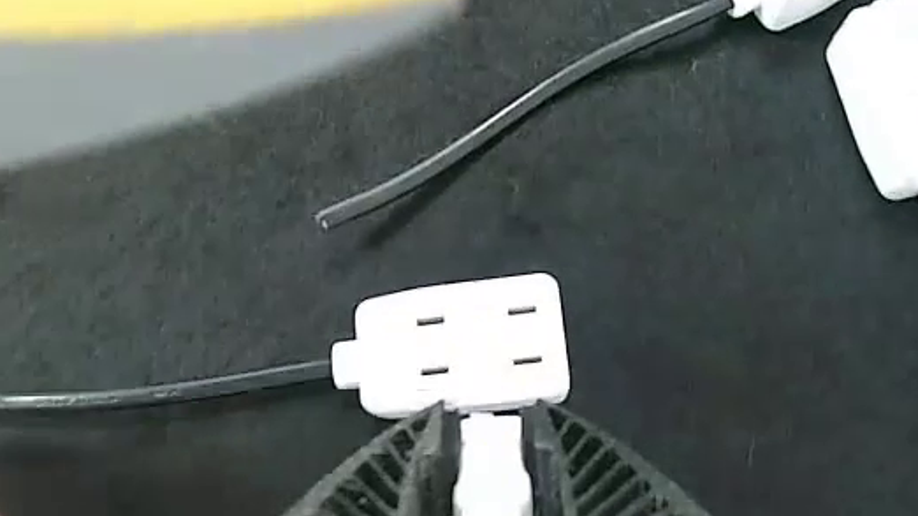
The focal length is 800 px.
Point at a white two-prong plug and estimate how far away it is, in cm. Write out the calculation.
Location: (491, 509)
Opposite edges: (452, 513), (531, 513)
Size in the image = 531 - 452 = 79 px
True size ~ 1.2 cm
Depth = focal length * true size / size in the image = 800 * 1.2 / 79 = 12.2 cm
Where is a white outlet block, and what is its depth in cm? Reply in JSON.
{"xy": [463, 342], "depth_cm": 18.2}
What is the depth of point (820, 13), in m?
0.226
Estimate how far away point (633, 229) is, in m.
0.211
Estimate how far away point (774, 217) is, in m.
0.213
